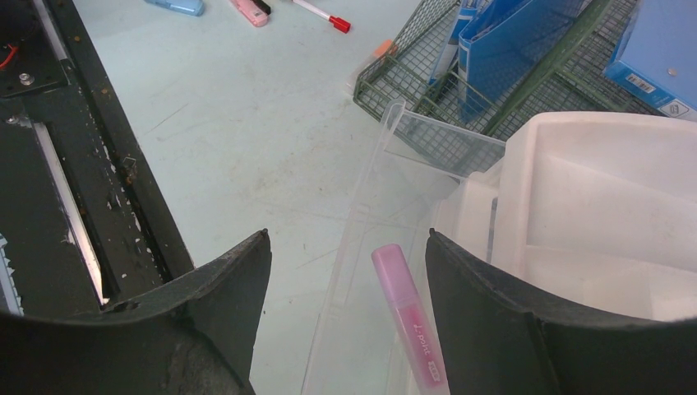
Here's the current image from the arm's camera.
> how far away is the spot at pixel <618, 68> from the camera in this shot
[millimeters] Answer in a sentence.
I'd say 276 millimeters.
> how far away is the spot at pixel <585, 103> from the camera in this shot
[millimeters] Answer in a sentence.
I'd say 586 millimeters.
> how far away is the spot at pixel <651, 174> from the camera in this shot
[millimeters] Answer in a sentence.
I'd say 252 millimeters.
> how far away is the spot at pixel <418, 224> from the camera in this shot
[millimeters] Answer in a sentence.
I'd say 447 millimeters.
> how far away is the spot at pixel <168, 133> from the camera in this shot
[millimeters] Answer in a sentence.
I'd say 439 millimeters.
